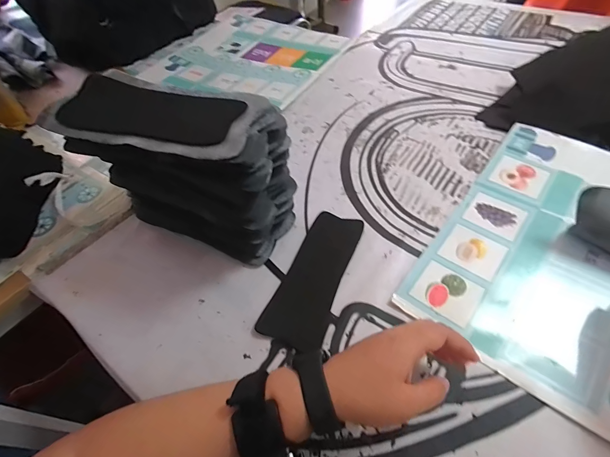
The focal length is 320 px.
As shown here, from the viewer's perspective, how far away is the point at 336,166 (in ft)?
1.698

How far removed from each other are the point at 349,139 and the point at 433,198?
0.588 ft

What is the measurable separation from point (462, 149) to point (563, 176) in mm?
140

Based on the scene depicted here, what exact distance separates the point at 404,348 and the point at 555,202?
34.1cm

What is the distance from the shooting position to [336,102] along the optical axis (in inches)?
24.54

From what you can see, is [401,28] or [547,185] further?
[401,28]

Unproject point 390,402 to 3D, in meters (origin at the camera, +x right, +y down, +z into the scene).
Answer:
(0.064, 0.131, 0.237)

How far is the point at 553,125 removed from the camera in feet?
1.674

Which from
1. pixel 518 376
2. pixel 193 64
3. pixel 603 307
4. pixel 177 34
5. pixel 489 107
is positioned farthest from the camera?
pixel 177 34

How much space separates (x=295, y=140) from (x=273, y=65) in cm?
29.4

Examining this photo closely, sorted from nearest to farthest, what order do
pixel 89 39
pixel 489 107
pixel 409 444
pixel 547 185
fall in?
pixel 409 444
pixel 547 185
pixel 489 107
pixel 89 39

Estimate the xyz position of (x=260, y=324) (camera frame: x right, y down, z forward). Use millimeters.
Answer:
(-51, 109, 357)

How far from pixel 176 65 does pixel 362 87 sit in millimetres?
444

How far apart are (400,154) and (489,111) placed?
192mm

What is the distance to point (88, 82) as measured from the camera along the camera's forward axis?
14.15 inches

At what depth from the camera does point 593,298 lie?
35.1cm

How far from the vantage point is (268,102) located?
31.3cm

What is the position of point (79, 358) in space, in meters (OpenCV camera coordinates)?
(-0.524, 0.301, 0.723)

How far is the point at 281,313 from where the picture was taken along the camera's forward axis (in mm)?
365

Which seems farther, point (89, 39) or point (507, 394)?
point (89, 39)

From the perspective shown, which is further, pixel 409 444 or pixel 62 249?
pixel 62 249

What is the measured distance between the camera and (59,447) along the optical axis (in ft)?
0.843

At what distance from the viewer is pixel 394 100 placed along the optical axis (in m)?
0.628
